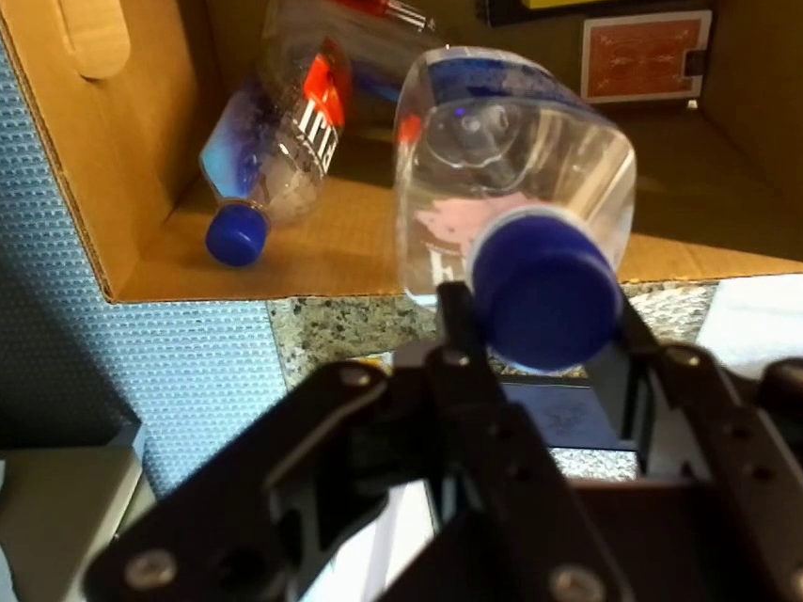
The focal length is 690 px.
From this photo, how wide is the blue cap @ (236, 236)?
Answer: Approx. 3.0 cm.
